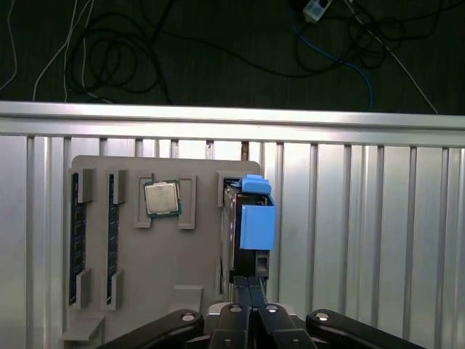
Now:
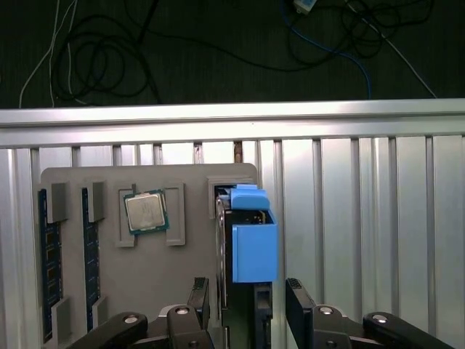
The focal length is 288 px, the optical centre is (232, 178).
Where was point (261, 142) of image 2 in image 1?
[266, 144]
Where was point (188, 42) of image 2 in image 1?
[199, 44]
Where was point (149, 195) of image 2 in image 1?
[166, 184]
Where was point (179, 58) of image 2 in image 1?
[189, 59]
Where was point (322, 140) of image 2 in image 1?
[319, 145]
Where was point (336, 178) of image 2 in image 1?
[330, 179]
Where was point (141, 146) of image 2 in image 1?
[160, 141]
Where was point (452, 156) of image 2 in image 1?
[432, 166]
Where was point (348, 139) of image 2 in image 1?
[342, 146]
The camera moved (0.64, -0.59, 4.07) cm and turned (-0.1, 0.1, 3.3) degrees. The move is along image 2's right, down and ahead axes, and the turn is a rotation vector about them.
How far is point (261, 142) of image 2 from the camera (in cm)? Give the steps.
Same point in image 1: (266, 144)
Lens distortion: small
Without the rotation = (266, 144) rotated by (0.1, -0.1, -3.3) degrees = (263, 142)
Parallax in x = 263 - 261 = 2 px, too small to triangulate
Depth ≈ 28.9 cm
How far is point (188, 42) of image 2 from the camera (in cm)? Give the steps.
Same point in image 1: (199, 44)
Lens distortion: small
Without the rotation = (199, 44) rotated by (0.1, -0.1, -3.3) degrees = (191, 45)
Parallax in x = 191 - 188 = 3 px, too small to triangulate
Depth ≈ 109.5 cm
